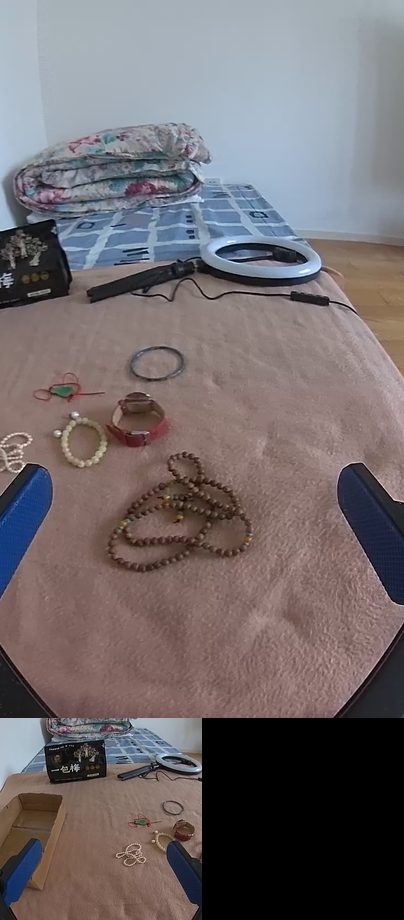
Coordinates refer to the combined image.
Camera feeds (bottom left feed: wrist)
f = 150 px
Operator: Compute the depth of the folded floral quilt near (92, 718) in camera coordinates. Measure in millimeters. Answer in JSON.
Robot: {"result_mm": 1089}
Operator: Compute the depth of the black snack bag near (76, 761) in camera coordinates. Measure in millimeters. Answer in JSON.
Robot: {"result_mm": 563}
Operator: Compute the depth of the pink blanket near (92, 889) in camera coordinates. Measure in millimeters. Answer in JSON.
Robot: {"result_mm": 259}
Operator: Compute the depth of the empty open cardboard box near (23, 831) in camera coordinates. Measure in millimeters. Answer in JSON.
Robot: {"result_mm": 375}
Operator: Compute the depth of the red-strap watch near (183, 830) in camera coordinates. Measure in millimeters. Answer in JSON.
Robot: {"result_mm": 363}
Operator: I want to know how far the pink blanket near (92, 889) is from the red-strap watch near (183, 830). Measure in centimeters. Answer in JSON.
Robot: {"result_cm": 27.6}
